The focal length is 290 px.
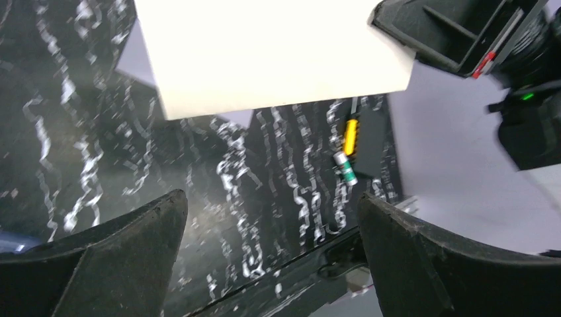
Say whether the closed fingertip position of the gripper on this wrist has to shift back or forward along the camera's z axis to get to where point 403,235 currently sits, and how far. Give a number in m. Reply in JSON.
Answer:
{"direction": "back", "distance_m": 0.054}

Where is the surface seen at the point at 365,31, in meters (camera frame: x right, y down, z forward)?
(0.061, -0.088, 0.192)

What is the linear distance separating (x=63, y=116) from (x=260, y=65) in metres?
0.304

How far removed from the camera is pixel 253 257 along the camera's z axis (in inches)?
19.81

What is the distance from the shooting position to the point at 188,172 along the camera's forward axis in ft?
1.446

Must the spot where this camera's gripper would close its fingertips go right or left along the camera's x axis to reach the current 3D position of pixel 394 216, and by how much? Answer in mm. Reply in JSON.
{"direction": "right", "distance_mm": 46}

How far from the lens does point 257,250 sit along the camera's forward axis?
0.509 m

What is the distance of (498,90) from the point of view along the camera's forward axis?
0.624 meters

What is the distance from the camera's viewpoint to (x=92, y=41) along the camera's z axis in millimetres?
372

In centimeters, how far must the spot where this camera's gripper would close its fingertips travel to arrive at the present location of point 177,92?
8.2

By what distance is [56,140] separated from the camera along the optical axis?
1.130 ft

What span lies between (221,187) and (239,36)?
0.335 m

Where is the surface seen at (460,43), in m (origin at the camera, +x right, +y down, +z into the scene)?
(0.135, -0.086, 0.206)

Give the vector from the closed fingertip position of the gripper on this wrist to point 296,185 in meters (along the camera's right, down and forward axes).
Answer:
(0.044, 0.031, 0.422)

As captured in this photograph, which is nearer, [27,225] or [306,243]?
[27,225]

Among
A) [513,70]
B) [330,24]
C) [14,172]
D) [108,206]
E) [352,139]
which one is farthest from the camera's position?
[352,139]

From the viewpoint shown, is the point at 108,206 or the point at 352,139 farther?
the point at 352,139

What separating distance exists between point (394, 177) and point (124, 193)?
66.3 centimetres

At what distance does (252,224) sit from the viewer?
1.657 feet

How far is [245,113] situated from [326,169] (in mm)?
227

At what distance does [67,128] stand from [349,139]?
0.525 metres

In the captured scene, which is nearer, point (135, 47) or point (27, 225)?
point (27, 225)

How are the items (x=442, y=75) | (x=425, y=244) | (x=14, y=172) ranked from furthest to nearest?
1. (x=442, y=75)
2. (x=14, y=172)
3. (x=425, y=244)

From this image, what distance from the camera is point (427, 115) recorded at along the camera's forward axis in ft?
2.457

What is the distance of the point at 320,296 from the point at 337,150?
0.316 m

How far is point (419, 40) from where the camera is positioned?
0.199 meters

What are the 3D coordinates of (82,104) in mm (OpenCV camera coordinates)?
(-247, -73, 362)
